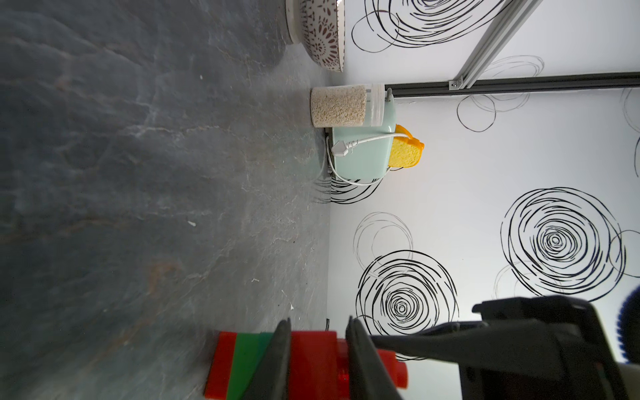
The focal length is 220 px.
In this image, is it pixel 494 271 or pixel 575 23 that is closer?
pixel 575 23

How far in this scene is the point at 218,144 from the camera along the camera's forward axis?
0.134 metres

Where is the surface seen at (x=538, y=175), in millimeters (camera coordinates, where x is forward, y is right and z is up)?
(674, 665, 75)

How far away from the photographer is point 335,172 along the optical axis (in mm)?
631

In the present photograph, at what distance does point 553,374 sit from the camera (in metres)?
0.093

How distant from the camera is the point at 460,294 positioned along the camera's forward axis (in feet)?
2.229

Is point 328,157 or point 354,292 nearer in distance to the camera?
point 328,157

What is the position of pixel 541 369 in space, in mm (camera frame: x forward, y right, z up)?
(94, 94, -66)

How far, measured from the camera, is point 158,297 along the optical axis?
9.5cm

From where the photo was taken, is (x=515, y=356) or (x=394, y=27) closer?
(x=515, y=356)

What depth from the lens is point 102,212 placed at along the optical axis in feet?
0.241

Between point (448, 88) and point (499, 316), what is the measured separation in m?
0.770

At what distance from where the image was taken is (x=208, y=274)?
0.420 feet

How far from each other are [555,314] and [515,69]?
817mm

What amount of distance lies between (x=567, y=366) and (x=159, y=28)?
216 mm

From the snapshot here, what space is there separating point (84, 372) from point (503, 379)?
0.627ft

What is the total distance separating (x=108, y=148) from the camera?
2.94 inches

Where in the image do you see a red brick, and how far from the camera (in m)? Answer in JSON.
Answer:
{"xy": [313, 360], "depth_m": 0.088}
